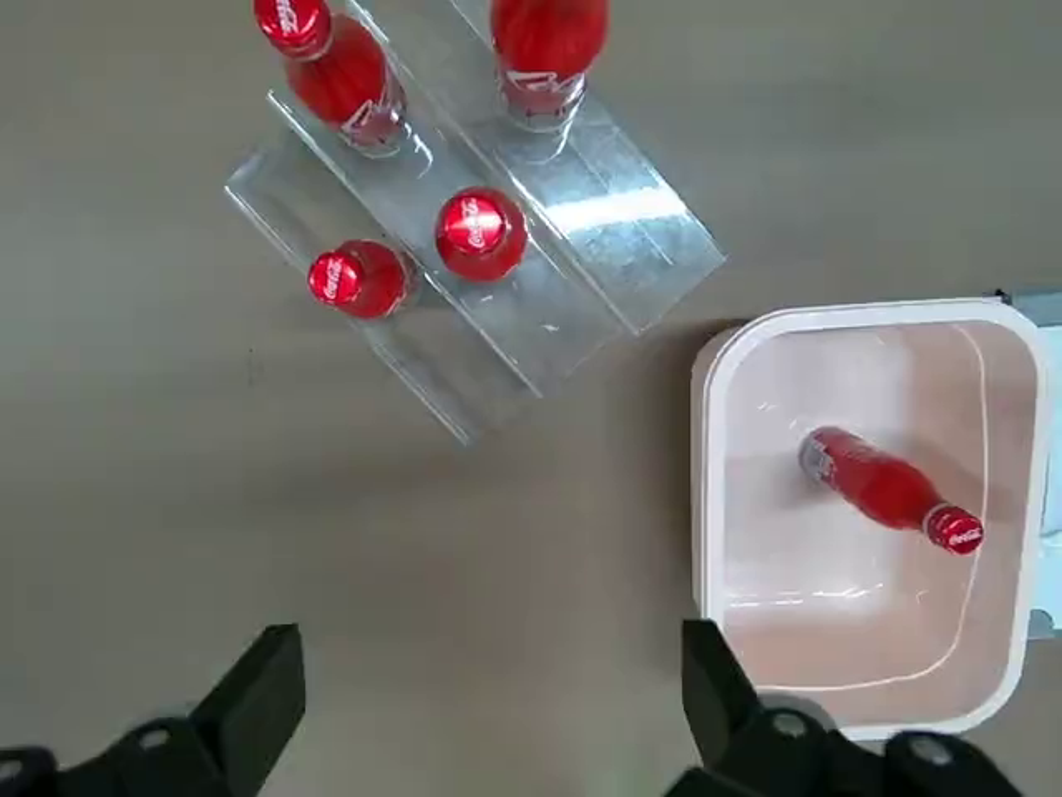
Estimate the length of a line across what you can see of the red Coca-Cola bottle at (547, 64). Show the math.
Actual size ≈ 4.2 cm
Edges: (498, 64), (591, 64)
Apparent size = 591 - 498 = 93 px
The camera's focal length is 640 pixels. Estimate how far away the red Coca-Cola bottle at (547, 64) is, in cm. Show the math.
Depth = focal length * actual size / apparent size = 640 * 4.2 / 93 = 28.9 cm
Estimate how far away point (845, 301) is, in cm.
56.0
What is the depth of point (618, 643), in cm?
62.1
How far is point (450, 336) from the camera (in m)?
0.560
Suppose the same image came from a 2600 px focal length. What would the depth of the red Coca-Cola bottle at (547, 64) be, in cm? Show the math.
Depth = focal length * actual size / apparent size = 2600 * 4.2 / 93 = 117.4 cm
